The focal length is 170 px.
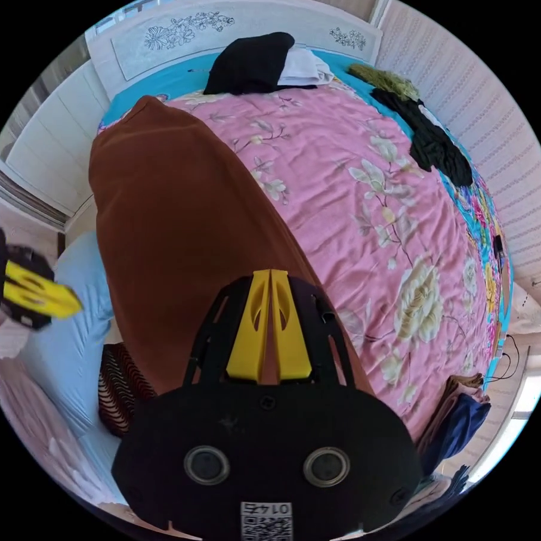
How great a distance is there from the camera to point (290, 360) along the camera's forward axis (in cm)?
6.3

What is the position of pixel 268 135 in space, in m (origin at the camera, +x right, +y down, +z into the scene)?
(-0.003, -0.285, 0.286)

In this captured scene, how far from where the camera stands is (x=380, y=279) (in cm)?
27.0

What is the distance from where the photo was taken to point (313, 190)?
0.913 feet

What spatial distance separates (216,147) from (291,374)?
0.331 meters

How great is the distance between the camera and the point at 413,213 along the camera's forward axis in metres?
0.299

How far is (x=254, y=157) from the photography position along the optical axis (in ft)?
0.887

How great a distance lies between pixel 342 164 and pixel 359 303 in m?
0.285

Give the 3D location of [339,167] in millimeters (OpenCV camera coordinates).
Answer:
(145, -217, 294)

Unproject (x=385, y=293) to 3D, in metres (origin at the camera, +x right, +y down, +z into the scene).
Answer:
(0.215, 0.042, 0.266)

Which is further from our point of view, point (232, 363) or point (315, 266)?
point (315, 266)

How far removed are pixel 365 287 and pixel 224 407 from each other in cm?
28.6

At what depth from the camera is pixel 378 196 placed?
29.7 cm

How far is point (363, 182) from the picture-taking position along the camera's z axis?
0.975ft

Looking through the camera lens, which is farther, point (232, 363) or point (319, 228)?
point (319, 228)

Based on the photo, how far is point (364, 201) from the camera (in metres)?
0.290

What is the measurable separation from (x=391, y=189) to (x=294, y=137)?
0.255 m

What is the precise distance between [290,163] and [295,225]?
134mm

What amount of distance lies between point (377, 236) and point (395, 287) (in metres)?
0.105

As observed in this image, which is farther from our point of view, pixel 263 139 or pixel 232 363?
pixel 263 139

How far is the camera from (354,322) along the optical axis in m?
0.246
